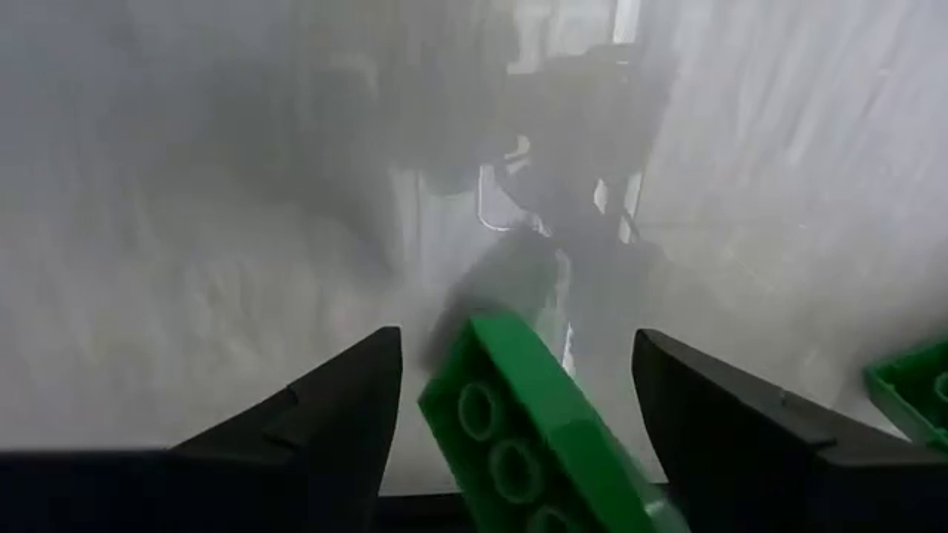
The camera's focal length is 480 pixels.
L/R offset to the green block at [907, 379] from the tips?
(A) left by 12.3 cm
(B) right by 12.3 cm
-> B
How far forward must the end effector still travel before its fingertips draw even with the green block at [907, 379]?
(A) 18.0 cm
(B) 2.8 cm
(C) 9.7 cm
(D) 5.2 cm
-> B
